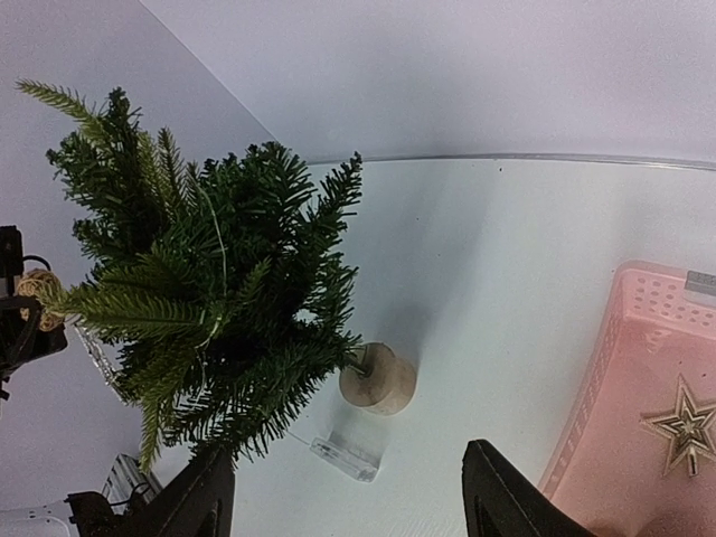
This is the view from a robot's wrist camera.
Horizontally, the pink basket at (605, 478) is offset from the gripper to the right.
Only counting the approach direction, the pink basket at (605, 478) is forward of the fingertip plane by 8 centimetres.
